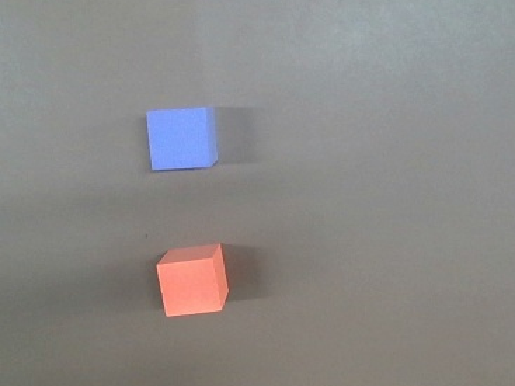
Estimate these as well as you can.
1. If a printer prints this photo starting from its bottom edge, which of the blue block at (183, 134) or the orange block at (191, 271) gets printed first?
The orange block.
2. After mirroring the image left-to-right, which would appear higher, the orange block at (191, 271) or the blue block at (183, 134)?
The blue block.
